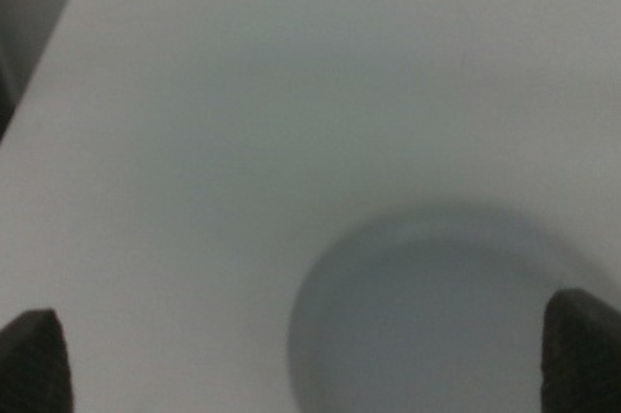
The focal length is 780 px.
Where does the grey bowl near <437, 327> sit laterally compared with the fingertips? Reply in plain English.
It's 2.9 inches right.

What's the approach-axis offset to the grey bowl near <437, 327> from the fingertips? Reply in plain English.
Approx. 9.6 inches.

